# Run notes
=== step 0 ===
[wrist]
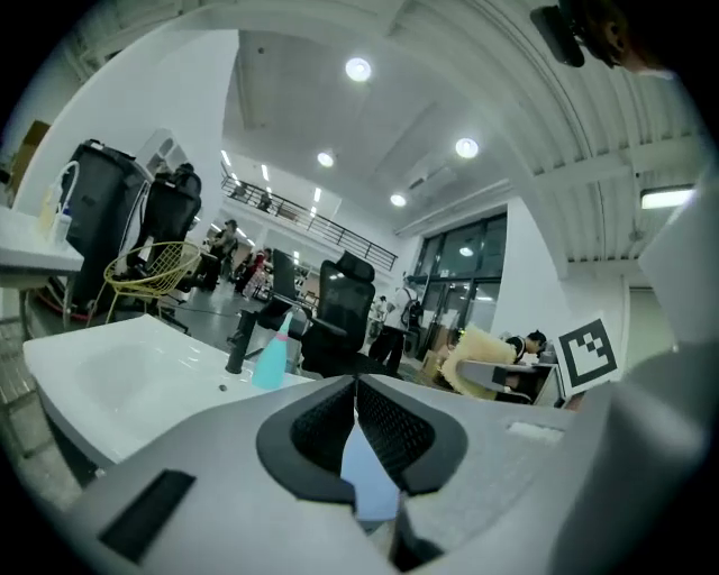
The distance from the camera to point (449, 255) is 4.45 m.
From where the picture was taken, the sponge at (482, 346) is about 0.19 m away.
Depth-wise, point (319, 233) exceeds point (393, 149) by 1.60 m.
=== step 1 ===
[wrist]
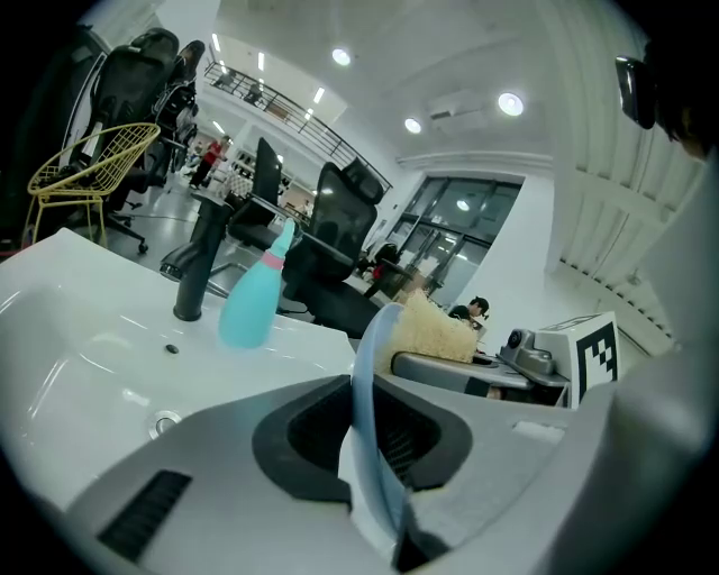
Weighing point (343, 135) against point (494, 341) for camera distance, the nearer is point (494, 341).
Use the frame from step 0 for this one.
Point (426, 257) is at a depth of 5.30 m.
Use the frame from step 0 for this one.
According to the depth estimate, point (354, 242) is 5.84 m from the camera.
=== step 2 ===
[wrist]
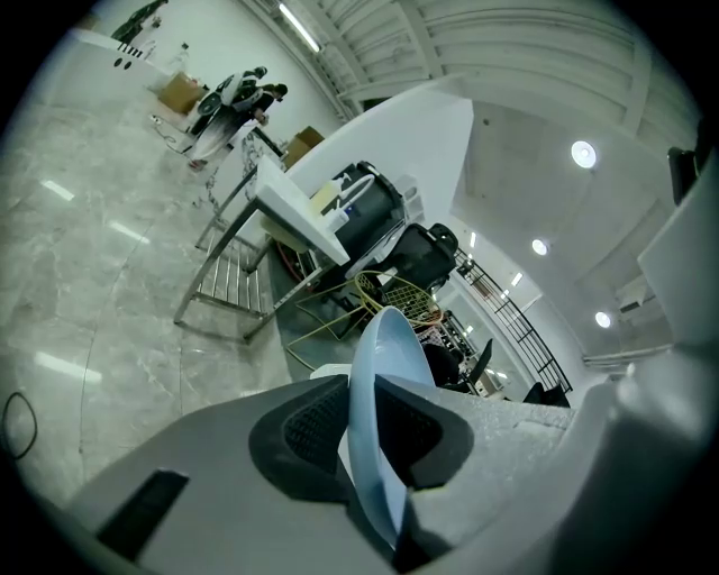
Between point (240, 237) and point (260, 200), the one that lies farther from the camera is point (240, 237).
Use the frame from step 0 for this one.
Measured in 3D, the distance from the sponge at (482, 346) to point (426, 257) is 5.63 m.
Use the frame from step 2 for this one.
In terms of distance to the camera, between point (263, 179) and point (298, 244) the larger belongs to point (298, 244).
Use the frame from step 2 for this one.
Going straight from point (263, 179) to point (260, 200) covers 0.08 m.
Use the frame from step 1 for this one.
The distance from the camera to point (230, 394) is 0.16 m.
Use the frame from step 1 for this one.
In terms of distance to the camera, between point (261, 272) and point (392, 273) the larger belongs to point (392, 273).
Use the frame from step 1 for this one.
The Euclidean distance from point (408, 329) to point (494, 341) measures 3.20 m.
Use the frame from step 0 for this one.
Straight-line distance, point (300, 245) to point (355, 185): 2.84 m.
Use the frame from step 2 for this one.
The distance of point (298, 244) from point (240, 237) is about 0.81 m.
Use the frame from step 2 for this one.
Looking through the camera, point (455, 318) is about 4.89 m away.
